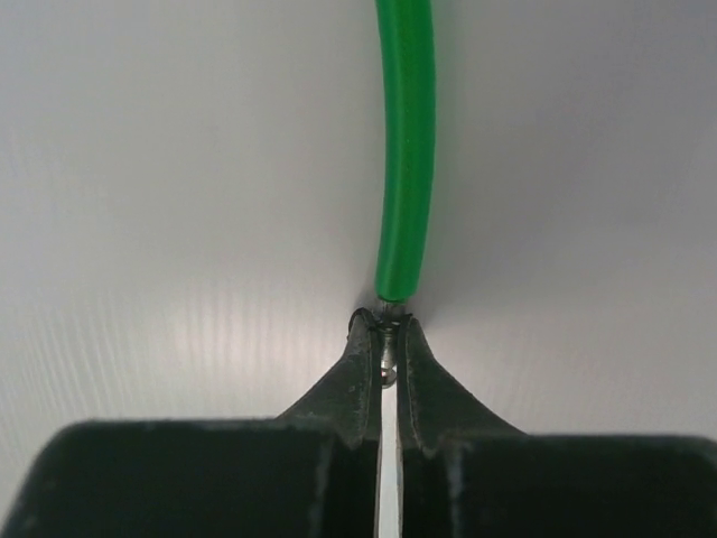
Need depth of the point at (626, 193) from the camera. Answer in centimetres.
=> 12.2 cm.
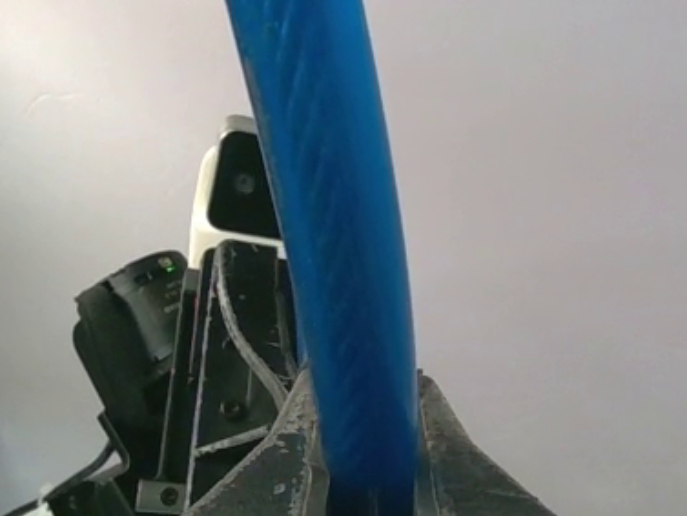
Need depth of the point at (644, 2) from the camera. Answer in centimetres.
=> 69.3 cm.
